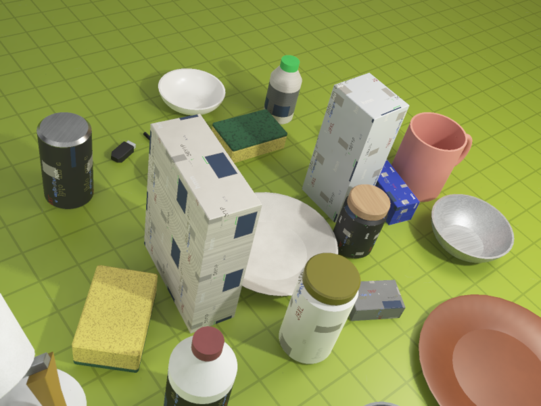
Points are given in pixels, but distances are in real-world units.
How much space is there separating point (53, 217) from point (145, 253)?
0.136 meters

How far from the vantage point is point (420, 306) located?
848 millimetres

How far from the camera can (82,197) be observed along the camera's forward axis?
0.843 meters

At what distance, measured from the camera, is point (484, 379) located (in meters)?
0.781

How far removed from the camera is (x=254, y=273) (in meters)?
0.829

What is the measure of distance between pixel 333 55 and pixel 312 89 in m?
0.132

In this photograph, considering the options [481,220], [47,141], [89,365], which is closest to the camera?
[89,365]

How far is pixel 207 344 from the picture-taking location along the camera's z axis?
0.579m

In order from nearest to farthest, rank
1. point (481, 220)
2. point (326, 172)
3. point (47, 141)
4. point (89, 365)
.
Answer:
point (89, 365), point (47, 141), point (326, 172), point (481, 220)

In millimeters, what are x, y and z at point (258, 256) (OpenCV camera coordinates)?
(-16, 72, 851)

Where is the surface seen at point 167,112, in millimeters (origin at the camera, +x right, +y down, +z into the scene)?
(-170, -149, 1027)

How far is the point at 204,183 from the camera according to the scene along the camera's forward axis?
2.088 feet

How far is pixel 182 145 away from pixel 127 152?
0.287m

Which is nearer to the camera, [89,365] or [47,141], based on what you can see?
[89,365]

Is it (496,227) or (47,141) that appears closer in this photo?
(47,141)

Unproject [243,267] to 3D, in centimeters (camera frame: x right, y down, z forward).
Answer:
(-3.0, 7.3, 70.5)

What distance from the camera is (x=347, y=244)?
86.1 cm

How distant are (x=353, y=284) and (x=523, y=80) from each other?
0.843m

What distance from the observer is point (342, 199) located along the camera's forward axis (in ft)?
2.922

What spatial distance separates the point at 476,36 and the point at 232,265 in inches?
38.27

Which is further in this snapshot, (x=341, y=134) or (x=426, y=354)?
(x=341, y=134)

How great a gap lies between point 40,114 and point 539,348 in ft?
2.618

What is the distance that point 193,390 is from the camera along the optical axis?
0.590 meters
